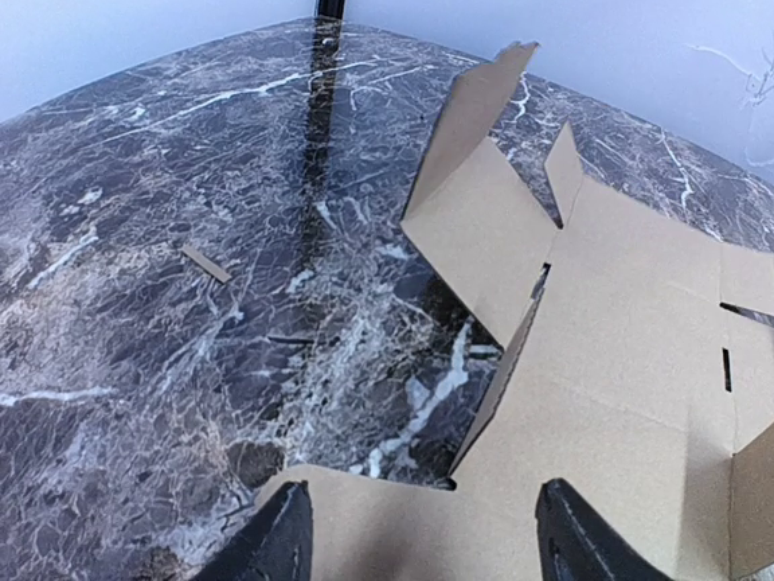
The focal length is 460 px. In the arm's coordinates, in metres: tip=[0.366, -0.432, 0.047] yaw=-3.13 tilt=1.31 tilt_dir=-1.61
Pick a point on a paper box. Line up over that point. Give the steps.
Paper box: pixel (685, 413)
Going straight down, the gripper lands at: (407, 544)
Gap right in the image ≈ 0.118 m
Gap up in the image ≈ 0.050 m
Image right, in the arm's axes = (cos(yaw), sin(yaw)) = (cos(-3.13), sin(-3.13)) = (-1.000, -0.012)
Image up, in the arm's axes = (-sin(yaw), cos(yaw)) = (0.012, -1.000)
Move = gap right · image right + gap up · image up = 0.118 · (-1.000, -0.012) + 0.050 · (0.012, -1.000) = (-0.117, -0.051) m
New position = tip + move = (0.366, -0.432) + (-0.117, -0.051) = (0.249, -0.483) m
Distance to move = √((-0.117)² + (-0.051)²) = 0.128 m
Lined up before the move (within 0.02 m)? 0.128 ≥ 0.02, so no
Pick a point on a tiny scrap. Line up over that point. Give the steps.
Tiny scrap: pixel (212, 270)
Going straight down, the gripper lands at: (407, 544)
Gap right in the image ≈ -0.084 m
Gap up in the image ≈ 0.098 m
Image right, in the arm's axes = (cos(yaw), sin(yaw)) = (cos(-3.13), sin(-3.13)) = (-1.000, -0.012)
Image up, in the arm's axes = (-sin(yaw), cos(yaw)) = (0.012, -1.000)
Move = gap right · image right + gap up · image up = -0.084 · (-1.000, -0.012) + 0.098 · (0.012, -1.000) = (0.085, -0.097) m
New position = tip + move = (0.366, -0.432) + (0.085, -0.097) = (0.451, -0.529) m
Distance to move = √(0.085² + (-0.097)²) = 0.129 m
Lined up before the move (within 0.02 m)? 0.129 ≥ 0.02, so no
